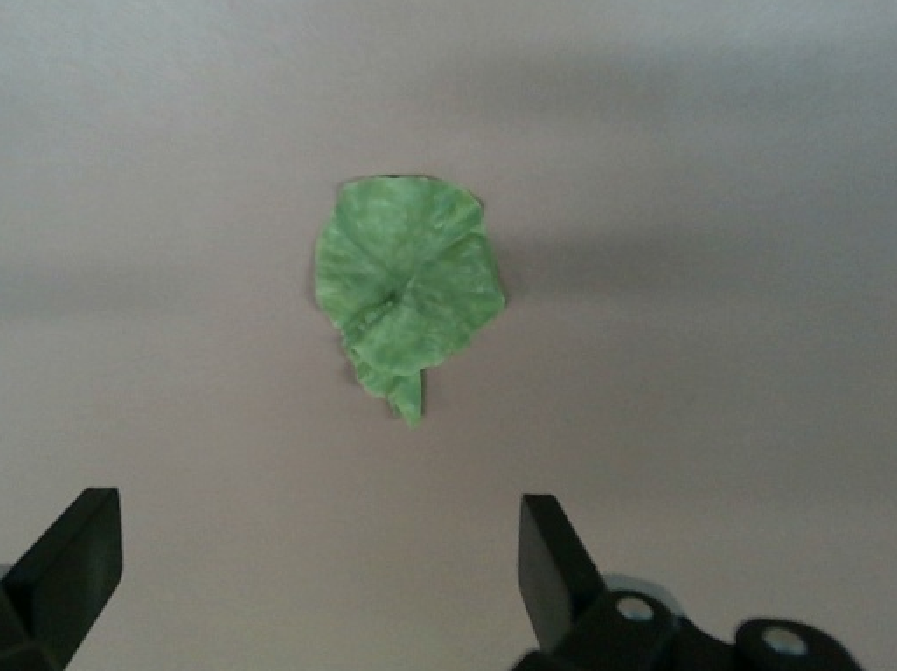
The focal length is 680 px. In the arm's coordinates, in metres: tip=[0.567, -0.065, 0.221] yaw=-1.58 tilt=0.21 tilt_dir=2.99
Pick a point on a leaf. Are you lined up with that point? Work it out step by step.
Leaf: pixel (406, 271)
Spot straight below the gripper: (356, 264)
Error right in the image: about 0.028 m
Error up in the image: about -0.004 m
Image right, in the arm's axes = (cos(yaw), sin(yaw)) = (cos(-1.58), sin(-1.58)) = (-0.009, -1.000)
Image up, in the arm's axes = (-sin(yaw), cos(yaw)) = (1.000, -0.009)
Move = error right * image right + error up * image up = 0.028 * (-0.009, -1.000) + (-0.004) * (1.000, -0.009) = (-0.004, -0.028) m
Target = tip + move = (0.567, -0.065) + (-0.004, -0.028) = (0.563, -0.093) m
Length of the move = sqrt((-0.004)^2 + (-0.028)^2) = 0.028 m
Lined up (within 0.02 m)? 0.028 >= 0.02, so no
